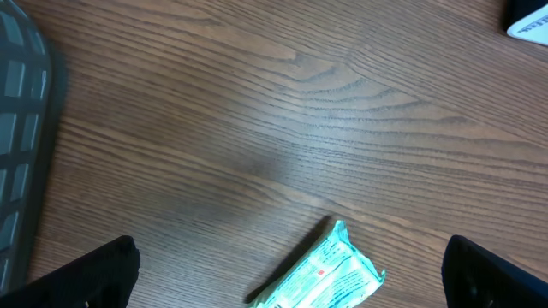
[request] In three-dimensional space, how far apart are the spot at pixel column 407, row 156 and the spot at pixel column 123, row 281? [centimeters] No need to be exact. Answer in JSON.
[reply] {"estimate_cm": 27}
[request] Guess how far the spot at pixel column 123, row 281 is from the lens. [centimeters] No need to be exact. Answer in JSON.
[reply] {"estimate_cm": 8}
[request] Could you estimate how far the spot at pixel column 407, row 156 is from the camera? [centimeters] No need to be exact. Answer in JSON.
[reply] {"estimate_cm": 28}
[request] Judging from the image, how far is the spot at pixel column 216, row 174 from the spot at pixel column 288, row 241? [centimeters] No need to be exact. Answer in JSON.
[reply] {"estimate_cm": 10}
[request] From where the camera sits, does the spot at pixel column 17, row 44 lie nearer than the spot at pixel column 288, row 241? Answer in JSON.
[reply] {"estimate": true}
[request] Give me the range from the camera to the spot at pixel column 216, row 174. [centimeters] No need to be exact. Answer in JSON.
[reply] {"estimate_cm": 26}
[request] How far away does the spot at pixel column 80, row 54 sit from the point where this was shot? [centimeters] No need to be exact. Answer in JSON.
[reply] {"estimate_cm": 24}
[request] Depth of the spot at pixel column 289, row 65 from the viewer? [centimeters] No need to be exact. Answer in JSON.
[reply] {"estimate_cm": 26}
